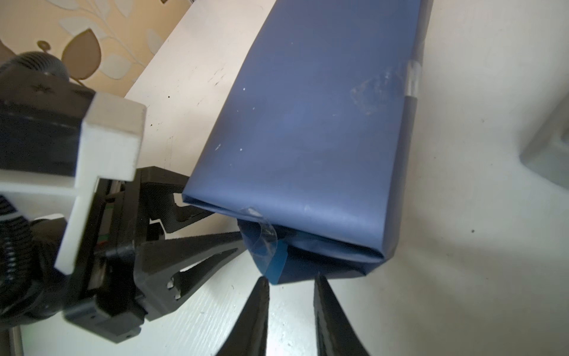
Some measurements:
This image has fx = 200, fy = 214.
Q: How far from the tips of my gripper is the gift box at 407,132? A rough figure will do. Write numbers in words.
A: Nine centimetres
